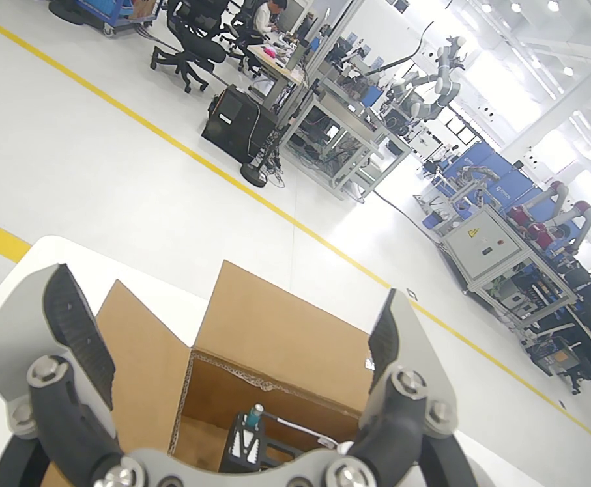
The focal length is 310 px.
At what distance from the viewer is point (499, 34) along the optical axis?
6.463m

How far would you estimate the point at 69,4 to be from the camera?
8.388 feet

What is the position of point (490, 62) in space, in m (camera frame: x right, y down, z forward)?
(3.690, -3.422, 6.647)

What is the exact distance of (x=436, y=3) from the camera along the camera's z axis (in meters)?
6.000

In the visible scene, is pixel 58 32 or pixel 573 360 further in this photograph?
pixel 573 360

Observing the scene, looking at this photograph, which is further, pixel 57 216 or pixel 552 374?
pixel 552 374

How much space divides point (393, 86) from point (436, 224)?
223.1 cm

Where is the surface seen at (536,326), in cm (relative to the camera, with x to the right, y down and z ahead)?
(351.0, 121.6, 486.8)

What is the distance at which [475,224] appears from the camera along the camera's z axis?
15.775 feet

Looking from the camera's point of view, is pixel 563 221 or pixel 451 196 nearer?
pixel 563 221

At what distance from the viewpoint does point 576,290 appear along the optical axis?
4.620m

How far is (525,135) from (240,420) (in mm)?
8088

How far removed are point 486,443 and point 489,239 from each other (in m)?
2.901

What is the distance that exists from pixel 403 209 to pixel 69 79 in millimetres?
4716

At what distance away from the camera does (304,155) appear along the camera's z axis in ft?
13.872

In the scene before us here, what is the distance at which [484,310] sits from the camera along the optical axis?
4.649 metres

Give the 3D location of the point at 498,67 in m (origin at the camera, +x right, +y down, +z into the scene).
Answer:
(3.872, -3.353, 6.688)

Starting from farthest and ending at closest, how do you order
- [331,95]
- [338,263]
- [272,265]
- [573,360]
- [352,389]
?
[573,360] > [331,95] > [338,263] > [272,265] > [352,389]

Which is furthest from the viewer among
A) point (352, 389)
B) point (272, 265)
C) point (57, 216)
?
point (272, 265)

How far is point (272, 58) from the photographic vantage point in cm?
287.4

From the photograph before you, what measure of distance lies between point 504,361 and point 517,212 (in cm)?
217.1

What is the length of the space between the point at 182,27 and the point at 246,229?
7.162 ft

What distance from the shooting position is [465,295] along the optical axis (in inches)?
178.40
